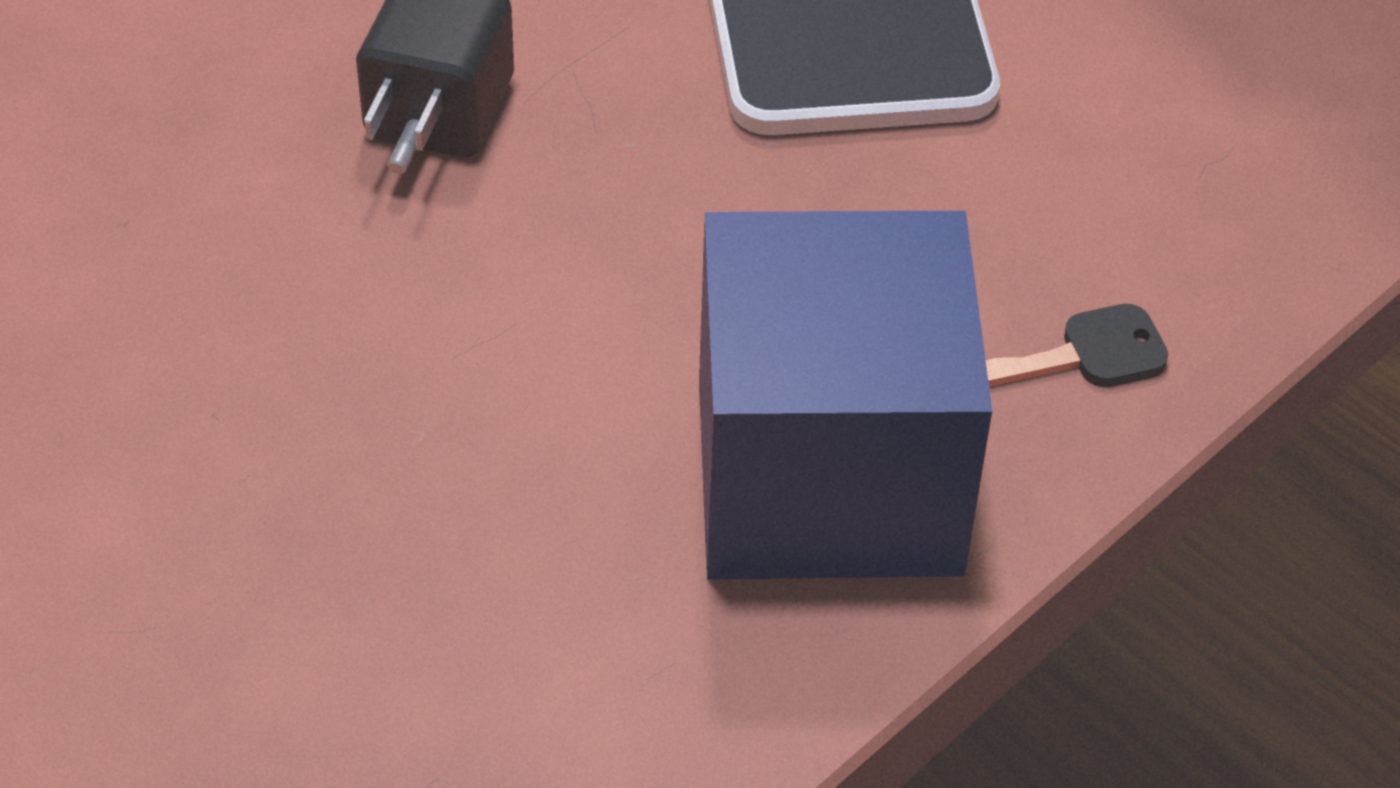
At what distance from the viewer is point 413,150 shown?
64.5 cm

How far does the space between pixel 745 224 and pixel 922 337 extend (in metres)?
0.048

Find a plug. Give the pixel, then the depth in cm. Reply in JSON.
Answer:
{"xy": [434, 75], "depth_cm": 63.7}

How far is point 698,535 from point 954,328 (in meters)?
0.078

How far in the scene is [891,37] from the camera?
678mm

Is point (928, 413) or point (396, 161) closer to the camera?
point (928, 413)

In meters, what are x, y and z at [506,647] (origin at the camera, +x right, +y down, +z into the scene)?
(-0.041, 0.054, 0.564)

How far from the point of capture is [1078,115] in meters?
0.673

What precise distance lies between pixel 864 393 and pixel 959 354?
23mm

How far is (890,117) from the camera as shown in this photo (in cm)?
66.4

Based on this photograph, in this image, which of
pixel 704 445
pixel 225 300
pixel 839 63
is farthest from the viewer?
pixel 839 63

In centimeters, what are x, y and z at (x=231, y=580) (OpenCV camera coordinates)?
(-10.2, 4.0, 57.3)

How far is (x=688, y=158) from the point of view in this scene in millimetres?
660

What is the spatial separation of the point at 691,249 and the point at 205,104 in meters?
0.132

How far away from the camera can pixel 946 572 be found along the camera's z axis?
0.577 meters

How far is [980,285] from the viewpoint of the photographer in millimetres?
634

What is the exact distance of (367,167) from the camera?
0.655 metres

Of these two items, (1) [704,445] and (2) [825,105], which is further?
(2) [825,105]
